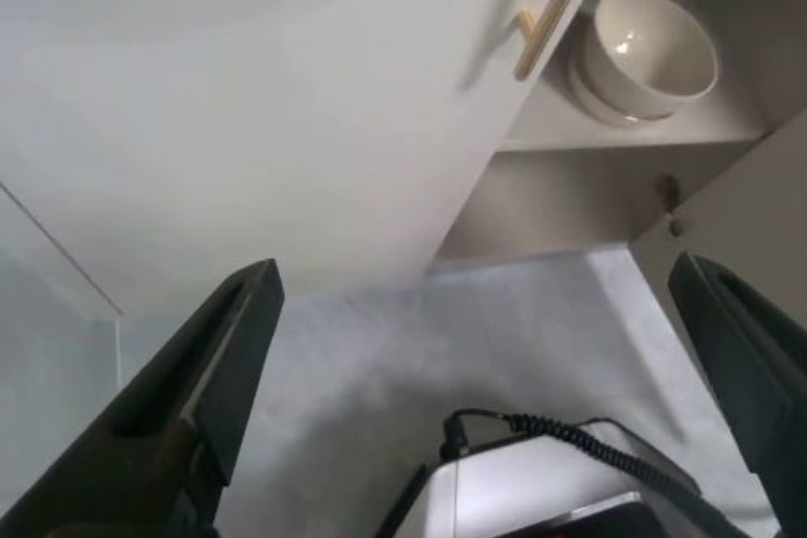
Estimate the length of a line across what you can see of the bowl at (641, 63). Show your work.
True size ≈ 16.1 cm
Edge pixels: (571, 63), (717, 63)
Size in pixels = 717 - 571 = 146 px
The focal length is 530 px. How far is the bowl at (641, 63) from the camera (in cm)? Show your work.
Depth = focal length × true size / size in pixels = 530 × 16.1 / 146 = 58.4 cm
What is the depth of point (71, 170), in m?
0.380
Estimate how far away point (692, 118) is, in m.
0.627
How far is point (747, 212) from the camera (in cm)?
69.5
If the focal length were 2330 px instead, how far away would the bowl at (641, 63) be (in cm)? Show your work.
Depth = focal length × true size / size in pixels = 2330 × 16.1 / 146 = 256.9 cm
